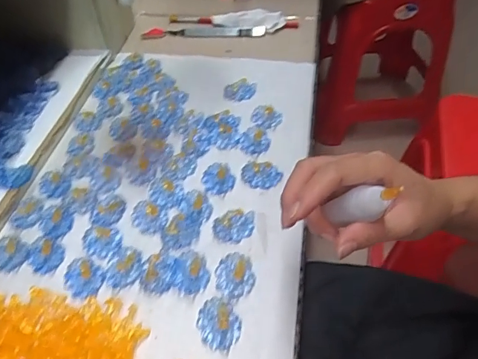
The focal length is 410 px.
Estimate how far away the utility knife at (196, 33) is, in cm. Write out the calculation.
Opposite edges: (141, 33), (267, 31)
Actual size across the line of sight ≈ 18.5 cm
Size in pixels = √((267 − 141)² + (33 − 31)²) = 126 px
Distance from the camera = focal length × actual size ÷ size in pixels = 410 × 18.5 ÷ 126 = 60.2 cm
